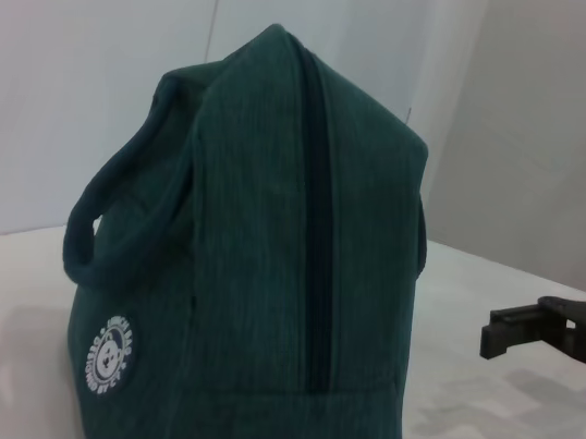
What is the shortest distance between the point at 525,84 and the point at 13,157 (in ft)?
3.959

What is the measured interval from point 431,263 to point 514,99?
0.777 meters

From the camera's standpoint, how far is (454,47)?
4.506 ft

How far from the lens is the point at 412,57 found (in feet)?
3.941

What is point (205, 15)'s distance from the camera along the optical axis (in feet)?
2.216

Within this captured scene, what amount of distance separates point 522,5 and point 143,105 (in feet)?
3.545

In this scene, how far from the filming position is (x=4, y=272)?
49.3 centimetres

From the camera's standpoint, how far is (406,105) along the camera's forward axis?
4.127 feet

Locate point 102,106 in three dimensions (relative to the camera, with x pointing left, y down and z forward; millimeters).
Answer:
(172, -103, 596)

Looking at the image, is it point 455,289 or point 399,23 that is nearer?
point 455,289

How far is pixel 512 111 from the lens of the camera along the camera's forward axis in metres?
1.479

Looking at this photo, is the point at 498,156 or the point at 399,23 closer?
the point at 399,23

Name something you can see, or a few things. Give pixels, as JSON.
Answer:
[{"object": "blue bag", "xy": [252, 276]}]

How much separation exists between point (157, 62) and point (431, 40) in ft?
2.460

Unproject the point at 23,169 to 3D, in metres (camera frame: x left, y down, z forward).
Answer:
(0.224, -0.042, 0.545)

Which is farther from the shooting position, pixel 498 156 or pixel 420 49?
pixel 498 156

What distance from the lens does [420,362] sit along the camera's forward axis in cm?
52.9

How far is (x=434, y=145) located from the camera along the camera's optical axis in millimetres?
1471
